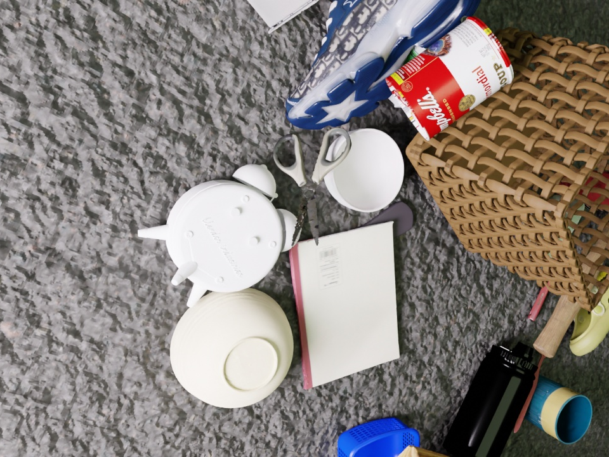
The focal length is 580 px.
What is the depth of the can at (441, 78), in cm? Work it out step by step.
Edges: (404, 111), (499, 41)
Actual size ≈ 13.3 cm
Size in the image = √((499 - 404)² + (111 - 41)²) = 118 px
Depth = focal length × actual size / size in the image = 580 × 13.3 / 118 = 65.4 cm
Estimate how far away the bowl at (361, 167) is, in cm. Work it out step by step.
Edges: (365, 128), (365, 212)
Actual size ≈ 10.8 cm
Size in the image = 212 - 128 = 84 px
Depth = focal length × actual size / size in the image = 580 × 10.8 / 84 = 74.6 cm
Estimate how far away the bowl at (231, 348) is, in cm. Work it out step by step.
Edges: (169, 347), (293, 347)
Actual size ≈ 14.8 cm
Size in the image = 293 - 169 = 124 px
Depth = focal length × actual size / size in the image = 580 × 14.8 / 124 = 69.2 cm
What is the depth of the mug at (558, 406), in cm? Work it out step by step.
Edges: (531, 400), (589, 427)
Actual size ≈ 10.7 cm
Size in the image = √((589 - 531)² + (427 - 400)²) = 64 px
Depth = focal length × actual size / size in the image = 580 × 10.7 / 64 = 97.0 cm
